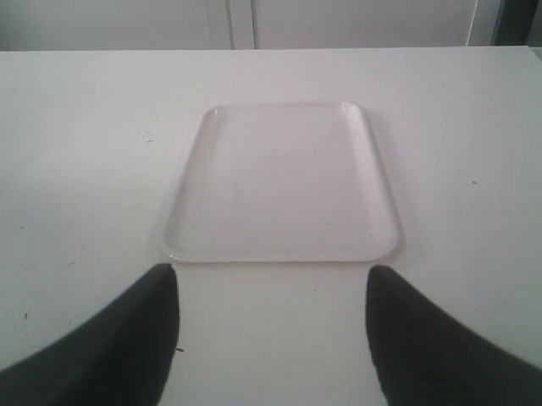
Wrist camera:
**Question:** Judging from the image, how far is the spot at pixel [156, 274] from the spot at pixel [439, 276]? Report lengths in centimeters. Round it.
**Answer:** 25 centimeters

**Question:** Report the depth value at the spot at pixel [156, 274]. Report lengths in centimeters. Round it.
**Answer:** 11 centimeters

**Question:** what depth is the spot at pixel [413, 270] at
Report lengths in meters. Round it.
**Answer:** 0.31 meters

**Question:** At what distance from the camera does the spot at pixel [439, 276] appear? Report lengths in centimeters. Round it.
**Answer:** 30 centimeters

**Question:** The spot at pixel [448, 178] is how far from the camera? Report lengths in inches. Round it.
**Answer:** 16 inches

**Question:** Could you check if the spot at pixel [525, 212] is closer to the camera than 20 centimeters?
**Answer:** no

